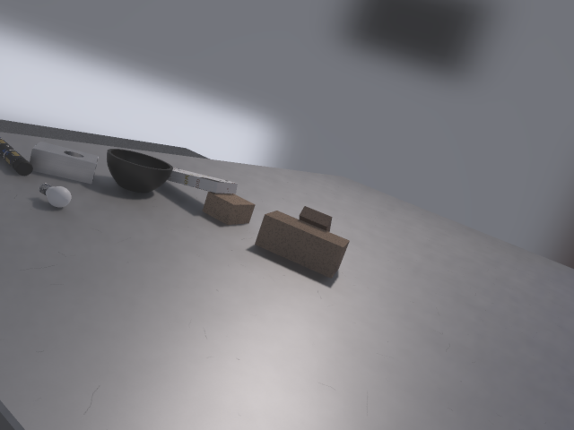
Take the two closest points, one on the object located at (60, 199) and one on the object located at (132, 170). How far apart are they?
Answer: 11.3 cm.
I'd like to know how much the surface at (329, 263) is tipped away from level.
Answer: 90 deg.
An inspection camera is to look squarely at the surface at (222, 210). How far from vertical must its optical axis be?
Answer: 90 deg.
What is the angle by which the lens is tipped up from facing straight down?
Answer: 77 deg.
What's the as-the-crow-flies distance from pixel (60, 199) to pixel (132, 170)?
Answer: 13.5 cm.
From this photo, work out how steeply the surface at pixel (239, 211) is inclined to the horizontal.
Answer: 90 deg.
